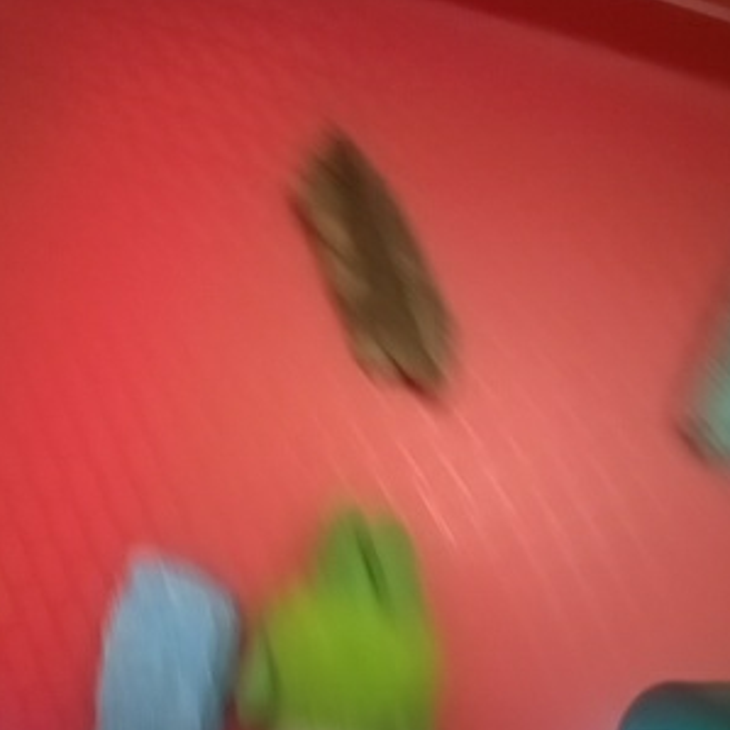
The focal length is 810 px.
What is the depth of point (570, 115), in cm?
21.5
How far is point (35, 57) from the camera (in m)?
0.229
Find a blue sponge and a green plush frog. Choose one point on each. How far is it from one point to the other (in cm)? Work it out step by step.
Blue sponge: pixel (167, 662), depth: about 18.6 cm
Green plush frog: pixel (335, 687), depth: about 16.8 cm
Difference in the image plane: about 3.8 cm
Depth difference = 18.6 - 16.8 = 1.8 cm
Straight-line distance = sqrt(difference in the image plane^2 + depth difference^2) = sqrt(3.8^2 + 1.8^2) = 4.2 cm
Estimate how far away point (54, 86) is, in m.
0.227
